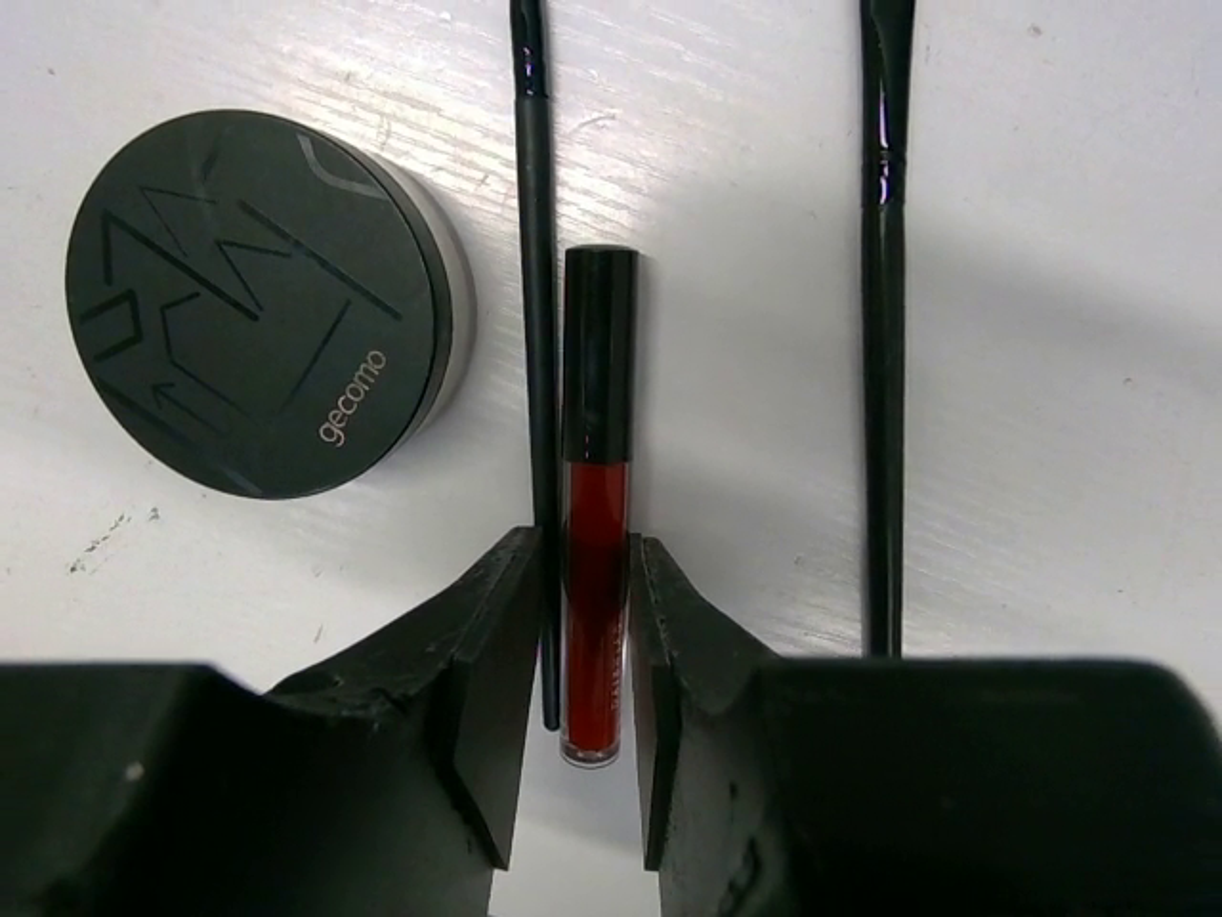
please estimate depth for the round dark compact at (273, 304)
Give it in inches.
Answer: Depth: 5 in.
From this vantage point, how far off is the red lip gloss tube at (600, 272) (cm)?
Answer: Around 13 cm.
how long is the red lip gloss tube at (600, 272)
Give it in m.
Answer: About 0.11 m.
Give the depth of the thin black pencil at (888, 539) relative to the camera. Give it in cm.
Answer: Maybe 15 cm.
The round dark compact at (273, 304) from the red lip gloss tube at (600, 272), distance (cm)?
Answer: Looks like 5 cm.
